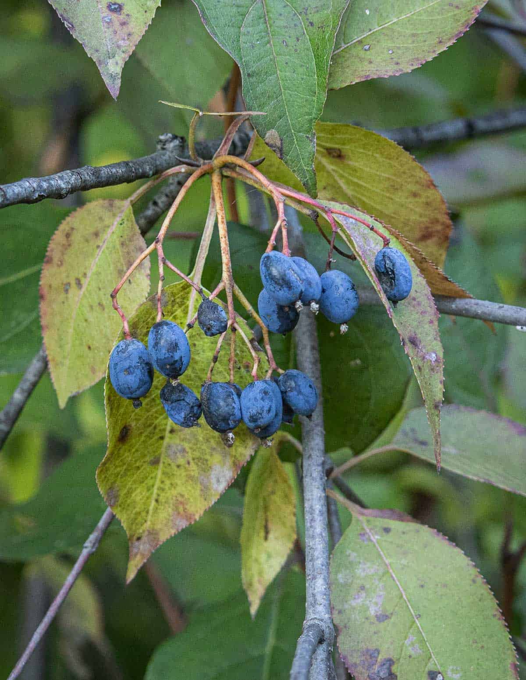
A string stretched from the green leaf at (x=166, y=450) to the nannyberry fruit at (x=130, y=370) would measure 2.5 centimetres.
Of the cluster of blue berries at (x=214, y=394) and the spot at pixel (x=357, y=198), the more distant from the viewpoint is the spot at pixel (x=357, y=198).
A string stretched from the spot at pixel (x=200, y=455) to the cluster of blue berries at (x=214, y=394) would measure 2.1 centimetres.
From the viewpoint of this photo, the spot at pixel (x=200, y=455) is 21.0 centimetres away.
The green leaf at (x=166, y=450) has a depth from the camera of 21.0 centimetres.
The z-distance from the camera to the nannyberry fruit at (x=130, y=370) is 19.2 centimetres.
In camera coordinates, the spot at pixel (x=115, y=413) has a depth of 20.2 centimetres.
